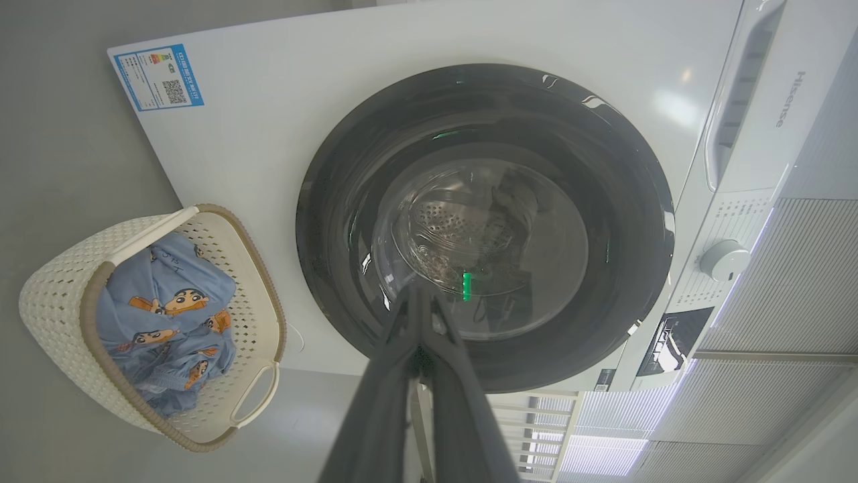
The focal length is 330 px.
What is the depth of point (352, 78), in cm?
35.3
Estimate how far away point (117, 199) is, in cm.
41.0
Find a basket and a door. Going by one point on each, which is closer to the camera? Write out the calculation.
Basket: at (60, 295), depth ≈ 29.3 cm
Door: at (334, 202), depth ≈ 40.3 cm
Comparison: 29.3 < 40.3
Closer to the camera: basket
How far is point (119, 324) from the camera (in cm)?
35.8
